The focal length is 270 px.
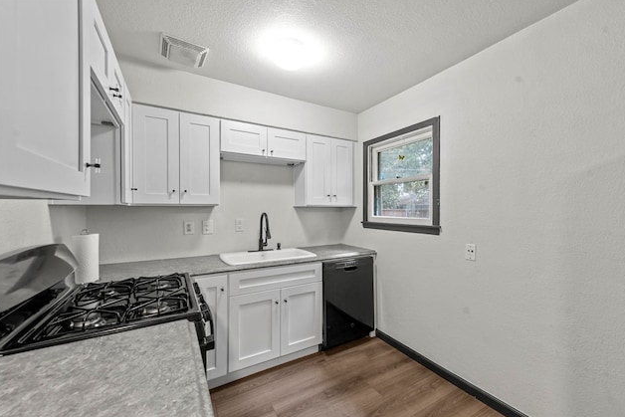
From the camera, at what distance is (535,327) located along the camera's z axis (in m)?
1.60

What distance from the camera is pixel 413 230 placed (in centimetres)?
239

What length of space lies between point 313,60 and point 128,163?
1532 mm

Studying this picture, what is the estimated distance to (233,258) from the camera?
97.7 inches

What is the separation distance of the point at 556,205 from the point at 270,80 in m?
2.21

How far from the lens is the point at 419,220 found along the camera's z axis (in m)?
2.41

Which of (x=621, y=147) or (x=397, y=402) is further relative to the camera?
(x=397, y=402)

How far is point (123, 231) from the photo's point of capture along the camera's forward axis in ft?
7.20

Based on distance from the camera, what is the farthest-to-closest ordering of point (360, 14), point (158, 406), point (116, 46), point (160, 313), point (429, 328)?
point (429, 328) > point (116, 46) > point (360, 14) > point (160, 313) > point (158, 406)

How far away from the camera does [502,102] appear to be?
1.78 meters

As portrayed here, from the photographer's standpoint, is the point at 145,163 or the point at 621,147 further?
the point at 145,163

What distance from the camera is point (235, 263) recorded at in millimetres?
2272

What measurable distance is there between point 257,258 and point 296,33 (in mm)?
1853

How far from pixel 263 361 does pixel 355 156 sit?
2.25m

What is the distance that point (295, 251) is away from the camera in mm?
2821

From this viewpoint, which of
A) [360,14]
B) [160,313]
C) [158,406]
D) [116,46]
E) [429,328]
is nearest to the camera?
[158,406]

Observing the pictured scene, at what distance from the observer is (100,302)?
1.28 metres

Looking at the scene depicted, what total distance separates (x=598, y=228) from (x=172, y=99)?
9.34 feet

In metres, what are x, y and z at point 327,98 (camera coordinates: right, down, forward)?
(0.15, -1.10, 2.70)

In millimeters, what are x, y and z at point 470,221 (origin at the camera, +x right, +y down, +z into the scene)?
(1147, 93, 1960)

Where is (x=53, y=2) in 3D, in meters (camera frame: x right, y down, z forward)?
(-0.66, -0.53, 0.70)

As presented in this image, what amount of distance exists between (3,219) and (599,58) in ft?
9.10

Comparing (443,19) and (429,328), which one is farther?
(429,328)
